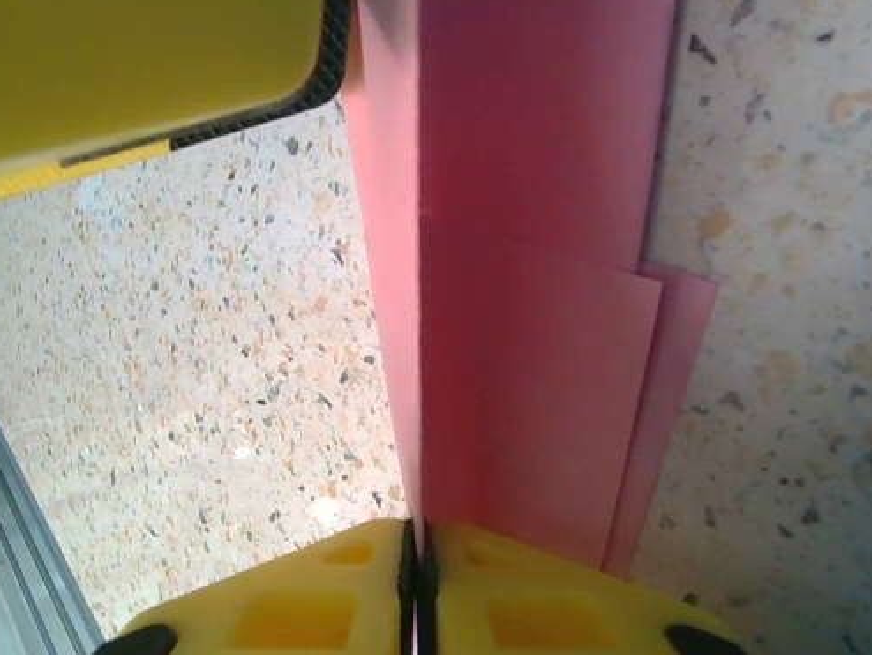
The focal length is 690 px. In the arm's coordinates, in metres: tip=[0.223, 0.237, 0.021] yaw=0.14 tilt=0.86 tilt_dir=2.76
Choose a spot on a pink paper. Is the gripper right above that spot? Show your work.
Pink paper: at (528, 219)
Where the gripper would land: (490, 520)
Offset right in the picture ≈ 0.015 m
Offset up in the picture ≈ 0.044 m
Picture right, in the arm's axes = (cos(yaw), sin(yaw)) = (cos(0.14), sin(0.14)) = (0.990, 0.140)
Picture up, in the arm's axes = (-sin(yaw), cos(yaw)) = (-0.140, 0.990)
Move = offset right × picture right + offset up × picture up = 0.015 × (0.990, 0.140) + 0.044 × (-0.140, 0.990) = (0.009, 0.046) m
Target = tip + move = (0.223, 0.237) + (0.009, 0.046) = (0.232, 0.283) m
Length of the move = √(0.009² + 0.046²) = 0.047 m
Lined up (within 0.02 m)? 0.047 ≥ 0.02, so no
